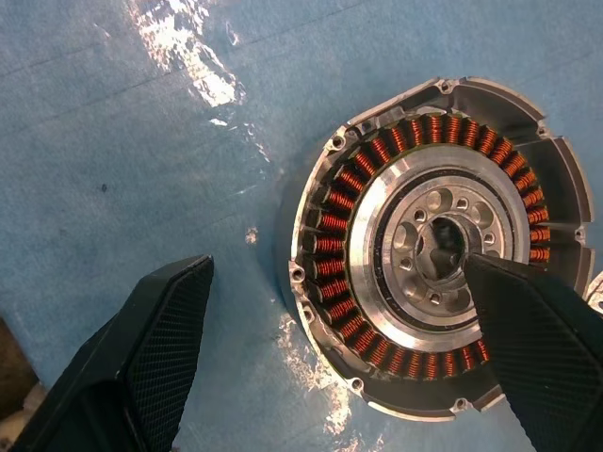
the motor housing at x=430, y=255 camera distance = 114 millimeters
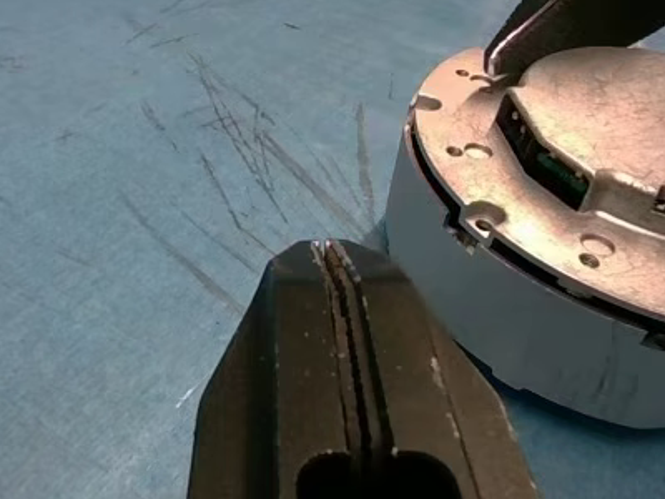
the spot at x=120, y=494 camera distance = 96 millimeters
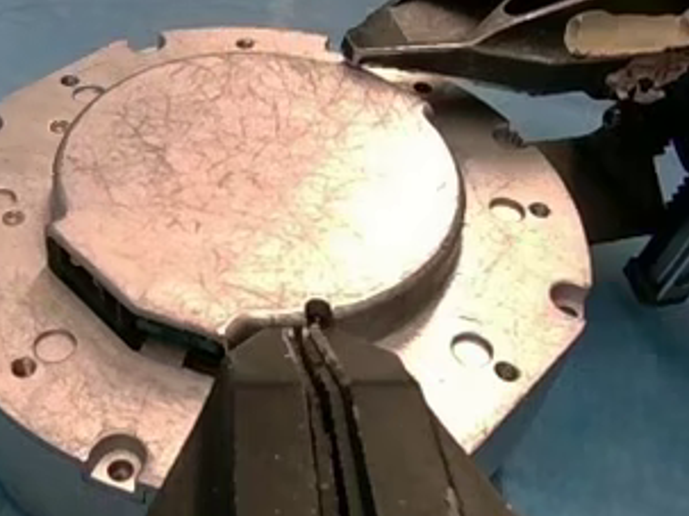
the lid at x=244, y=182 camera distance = 124 millimeters
